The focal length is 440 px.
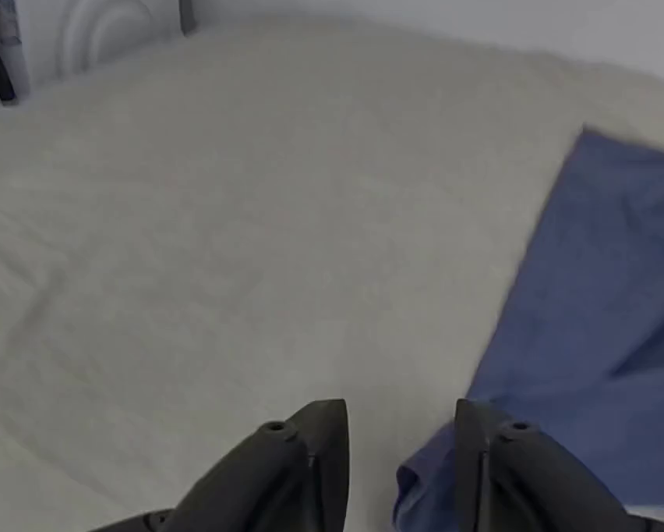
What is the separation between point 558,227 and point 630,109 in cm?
40.8

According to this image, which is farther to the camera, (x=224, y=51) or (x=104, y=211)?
(x=224, y=51)

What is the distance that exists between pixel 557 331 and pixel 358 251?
132mm

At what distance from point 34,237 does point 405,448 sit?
299 mm

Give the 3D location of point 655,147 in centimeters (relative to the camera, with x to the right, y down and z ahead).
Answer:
(36.5, -12.9, 39.7)

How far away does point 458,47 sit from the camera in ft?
2.663

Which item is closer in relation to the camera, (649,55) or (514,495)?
(514,495)

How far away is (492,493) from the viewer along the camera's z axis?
7.8 centimetres

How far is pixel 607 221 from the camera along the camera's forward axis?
0.293 metres

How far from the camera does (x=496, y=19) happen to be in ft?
3.120

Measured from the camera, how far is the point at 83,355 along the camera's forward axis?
0.219m

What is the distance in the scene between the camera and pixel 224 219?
12.31 inches

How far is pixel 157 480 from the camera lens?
0.558ft

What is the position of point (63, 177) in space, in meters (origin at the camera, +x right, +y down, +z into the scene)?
(-0.253, -0.073, 0.363)

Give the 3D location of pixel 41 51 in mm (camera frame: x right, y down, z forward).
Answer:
(-576, -381, 672)

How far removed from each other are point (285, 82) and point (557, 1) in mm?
814

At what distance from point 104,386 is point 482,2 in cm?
114.0

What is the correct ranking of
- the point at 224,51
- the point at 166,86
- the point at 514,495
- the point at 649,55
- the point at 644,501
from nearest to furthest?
the point at 514,495
the point at 644,501
the point at 166,86
the point at 224,51
the point at 649,55

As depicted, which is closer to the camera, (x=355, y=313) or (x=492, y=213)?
(x=355, y=313)

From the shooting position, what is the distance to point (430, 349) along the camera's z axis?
0.731ft

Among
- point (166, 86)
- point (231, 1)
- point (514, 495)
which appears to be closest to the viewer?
point (514, 495)

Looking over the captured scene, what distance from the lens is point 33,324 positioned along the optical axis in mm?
232

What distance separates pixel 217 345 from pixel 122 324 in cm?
6.0
